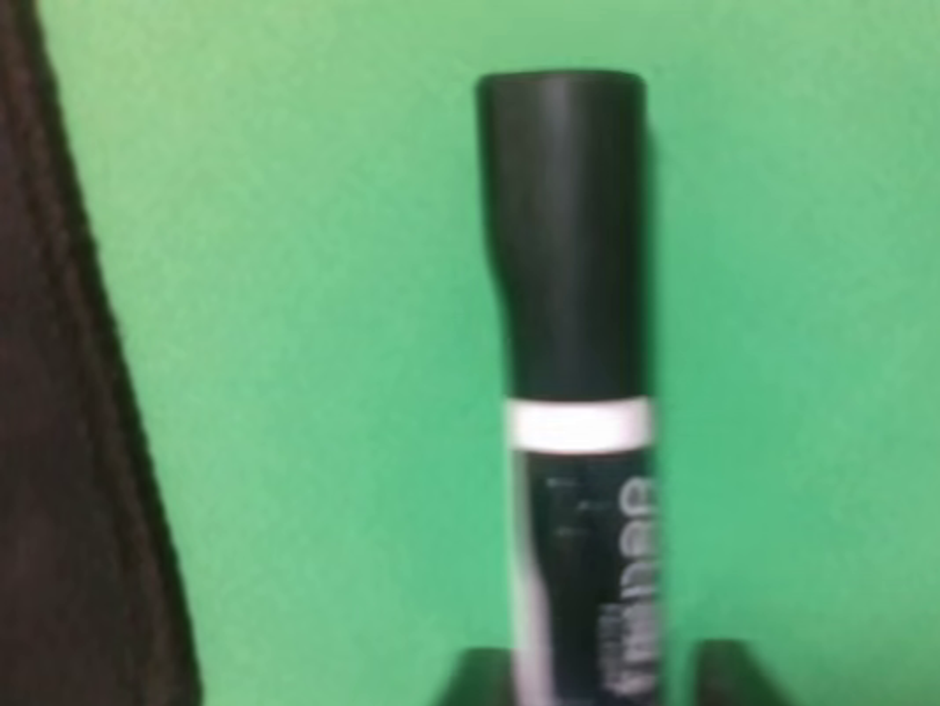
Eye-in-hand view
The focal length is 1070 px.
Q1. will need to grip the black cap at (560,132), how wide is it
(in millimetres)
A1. 15 mm

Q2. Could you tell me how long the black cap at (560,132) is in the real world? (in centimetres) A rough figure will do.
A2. 3 cm

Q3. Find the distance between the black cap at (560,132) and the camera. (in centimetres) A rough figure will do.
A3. 10 cm

